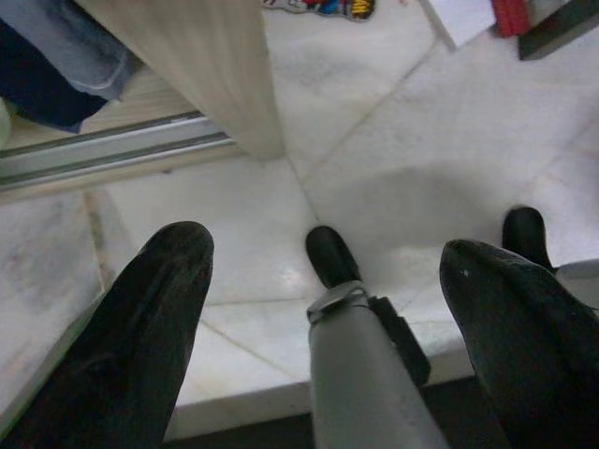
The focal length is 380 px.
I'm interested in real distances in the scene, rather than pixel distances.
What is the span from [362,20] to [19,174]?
57.6cm

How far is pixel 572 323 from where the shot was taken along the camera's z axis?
62mm

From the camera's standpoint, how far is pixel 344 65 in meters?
0.627

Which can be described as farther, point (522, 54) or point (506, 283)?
point (522, 54)

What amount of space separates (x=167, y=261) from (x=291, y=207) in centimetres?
57.2

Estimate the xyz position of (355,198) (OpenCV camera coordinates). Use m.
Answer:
(0.091, -0.043, 0.649)

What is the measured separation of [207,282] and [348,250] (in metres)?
0.556

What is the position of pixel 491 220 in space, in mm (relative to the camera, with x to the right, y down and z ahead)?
(329, -7, 658)

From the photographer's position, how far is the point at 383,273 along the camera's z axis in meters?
0.661

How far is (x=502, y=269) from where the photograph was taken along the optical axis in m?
0.077

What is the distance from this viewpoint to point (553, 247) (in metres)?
0.666

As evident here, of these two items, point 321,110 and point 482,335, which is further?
point 321,110

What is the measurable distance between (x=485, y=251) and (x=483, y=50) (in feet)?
2.199

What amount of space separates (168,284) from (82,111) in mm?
446

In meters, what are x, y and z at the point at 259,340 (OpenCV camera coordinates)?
(-0.073, 0.203, 0.667)

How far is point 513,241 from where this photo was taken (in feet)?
2.067

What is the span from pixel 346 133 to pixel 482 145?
0.233m

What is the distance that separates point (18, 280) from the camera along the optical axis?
659mm

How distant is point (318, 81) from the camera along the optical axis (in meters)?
0.627

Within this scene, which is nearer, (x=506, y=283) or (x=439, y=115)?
(x=506, y=283)

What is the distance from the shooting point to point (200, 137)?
1.825 feet
